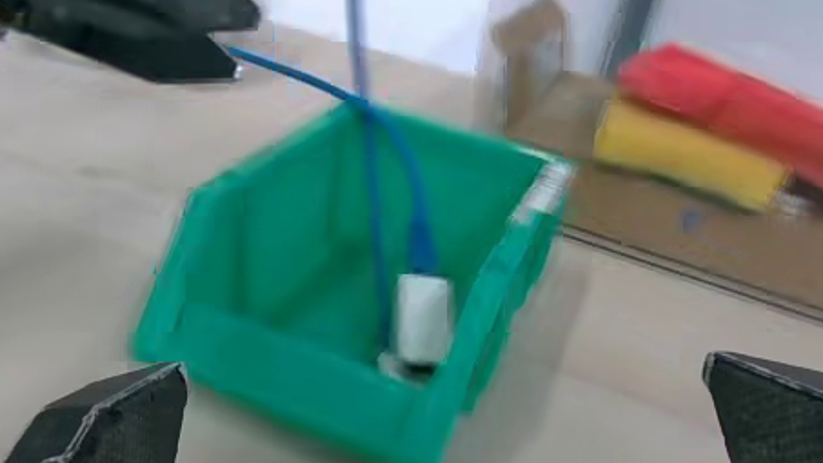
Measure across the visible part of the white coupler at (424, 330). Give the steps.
Actual size ≈ 3.4 cm
Opposite edges: (424, 276), (424, 367)
Size in the image = 367 - 276 = 91 px
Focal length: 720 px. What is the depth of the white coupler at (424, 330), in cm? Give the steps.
Distance = focal length * actual size / size in the image = 720 * 3.4 / 91 = 26.9 cm
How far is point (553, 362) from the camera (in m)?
0.324
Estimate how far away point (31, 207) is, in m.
0.377
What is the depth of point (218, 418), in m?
0.266
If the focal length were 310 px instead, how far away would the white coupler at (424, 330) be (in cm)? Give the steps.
Distance = focal length * actual size / size in the image = 310 * 3.4 / 91 = 11.6 cm
